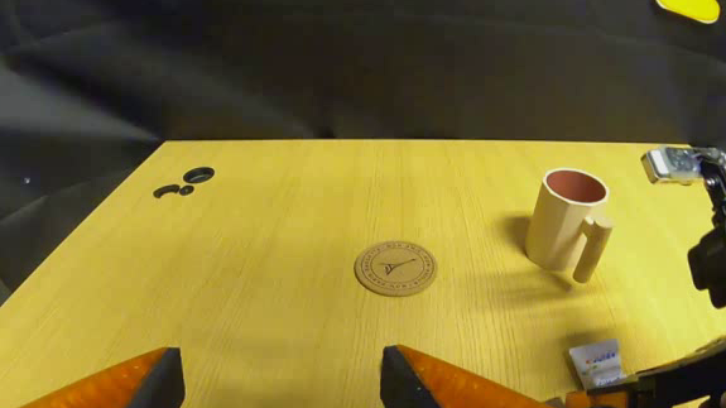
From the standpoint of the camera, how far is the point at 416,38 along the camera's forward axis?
22.07 inches

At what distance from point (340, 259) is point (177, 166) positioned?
38.2 centimetres

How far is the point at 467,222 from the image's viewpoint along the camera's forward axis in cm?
50.3

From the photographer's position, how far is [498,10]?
0.524 meters

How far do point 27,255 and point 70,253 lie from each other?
326 millimetres

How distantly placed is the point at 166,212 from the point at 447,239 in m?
0.381

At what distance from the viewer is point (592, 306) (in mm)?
367

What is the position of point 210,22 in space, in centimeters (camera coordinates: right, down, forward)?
(-21.9, -31.1, 51.7)

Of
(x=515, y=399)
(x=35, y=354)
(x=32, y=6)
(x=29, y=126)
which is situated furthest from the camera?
(x=29, y=126)

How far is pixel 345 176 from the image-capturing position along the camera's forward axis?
61.2 cm

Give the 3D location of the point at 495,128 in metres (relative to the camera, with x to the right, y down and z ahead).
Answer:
(0.238, -0.145, 0.678)

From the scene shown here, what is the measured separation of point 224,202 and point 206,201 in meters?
0.029

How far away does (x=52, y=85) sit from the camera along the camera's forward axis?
0.527 metres

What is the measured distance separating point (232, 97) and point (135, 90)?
0.175m

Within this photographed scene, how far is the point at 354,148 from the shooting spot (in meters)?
0.695

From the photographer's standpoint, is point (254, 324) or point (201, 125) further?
point (201, 125)

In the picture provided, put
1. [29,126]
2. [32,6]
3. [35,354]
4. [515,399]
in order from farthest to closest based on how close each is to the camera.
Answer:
[29,126] > [32,6] > [35,354] > [515,399]

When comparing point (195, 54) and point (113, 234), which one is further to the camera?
point (195, 54)

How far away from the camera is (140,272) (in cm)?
41.3

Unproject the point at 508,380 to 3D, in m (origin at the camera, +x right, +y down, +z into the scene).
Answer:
(0.132, 0.171, 0.304)

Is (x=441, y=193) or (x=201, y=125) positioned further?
(x=201, y=125)

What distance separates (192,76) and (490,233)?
20.54 inches

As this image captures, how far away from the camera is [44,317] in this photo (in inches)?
12.94
